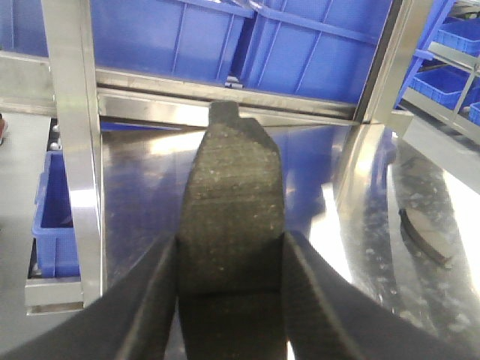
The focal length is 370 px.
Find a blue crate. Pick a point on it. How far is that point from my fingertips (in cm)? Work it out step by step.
Where the fingertips would meet: pixel (232, 256), depth ≈ 12.0 cm
Blue crate: pixel (52, 230), depth ≈ 83.8 cm
Ahead = object depth - fingertip depth = 83.8 - 12.0 = 71.8 cm
Right of the fingertips ≈ -40.2 cm
Down from the fingertips ≈ 12.0 cm
Straight-line distance = √(ahead² + right² + down²) = √(71.8² + (-40.2)² + 12.0²) = 83.2 cm
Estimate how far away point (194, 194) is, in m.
0.12
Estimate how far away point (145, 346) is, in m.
0.07
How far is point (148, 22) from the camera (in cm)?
72.4
